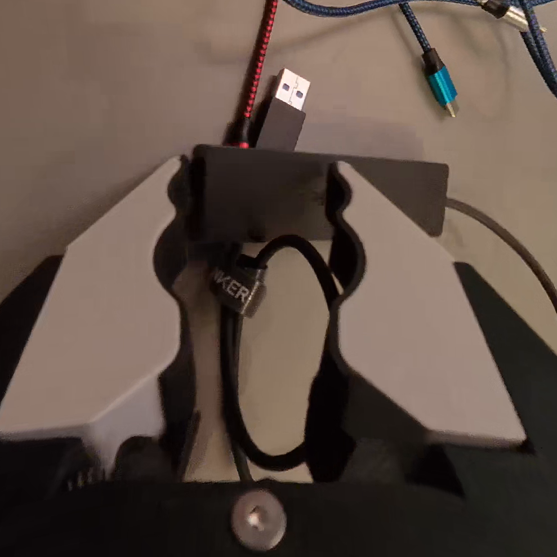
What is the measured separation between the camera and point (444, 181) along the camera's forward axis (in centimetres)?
17.7

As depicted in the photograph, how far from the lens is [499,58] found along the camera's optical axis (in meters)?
0.209

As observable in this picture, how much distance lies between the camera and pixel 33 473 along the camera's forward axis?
0.060 m

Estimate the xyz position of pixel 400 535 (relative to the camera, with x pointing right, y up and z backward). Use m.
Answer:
(0.013, -0.027, -0.054)

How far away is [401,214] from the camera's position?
10.7cm

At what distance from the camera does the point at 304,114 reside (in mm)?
158

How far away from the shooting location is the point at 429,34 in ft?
0.618

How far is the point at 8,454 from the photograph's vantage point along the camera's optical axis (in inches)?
2.44

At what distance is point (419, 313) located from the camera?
0.275 ft

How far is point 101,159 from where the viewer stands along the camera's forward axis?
13.7 centimetres
